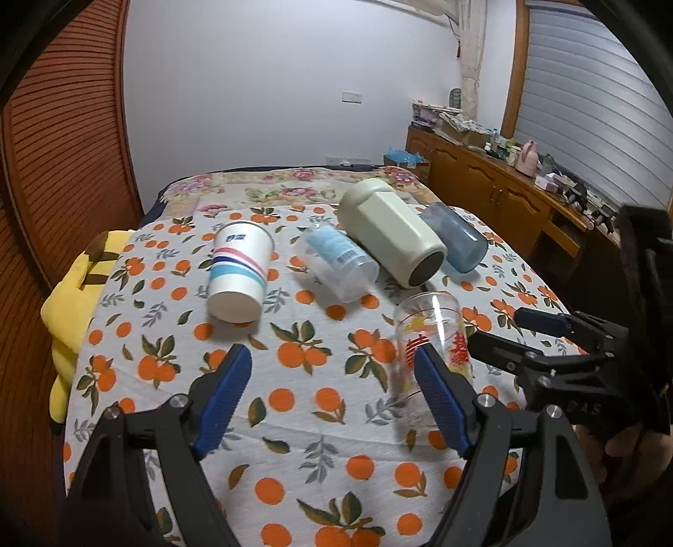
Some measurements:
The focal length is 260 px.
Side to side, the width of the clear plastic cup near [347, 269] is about 2.0 inches.
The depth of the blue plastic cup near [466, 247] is 12.1 inches.
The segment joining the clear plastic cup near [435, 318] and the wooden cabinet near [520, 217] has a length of 57.8 inches.
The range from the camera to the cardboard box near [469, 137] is 57.6 inches.
